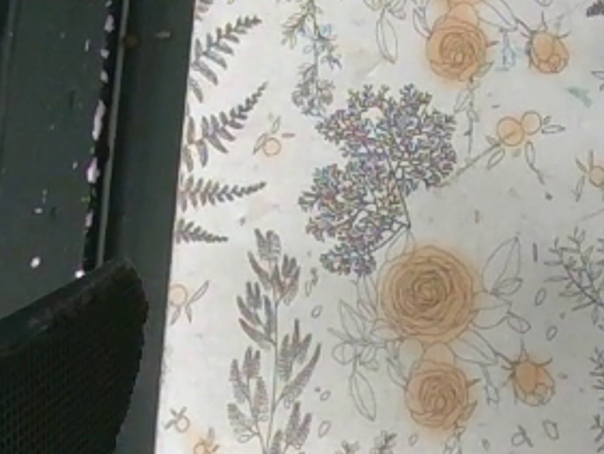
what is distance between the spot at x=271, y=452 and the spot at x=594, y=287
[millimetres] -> 150 millimetres
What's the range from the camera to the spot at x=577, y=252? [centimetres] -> 38.5 centimetres
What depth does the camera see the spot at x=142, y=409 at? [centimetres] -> 39.6 centimetres
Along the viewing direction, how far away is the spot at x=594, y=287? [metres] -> 0.383 metres
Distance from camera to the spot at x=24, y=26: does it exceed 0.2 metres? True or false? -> true
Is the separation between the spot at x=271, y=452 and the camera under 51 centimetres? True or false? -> true
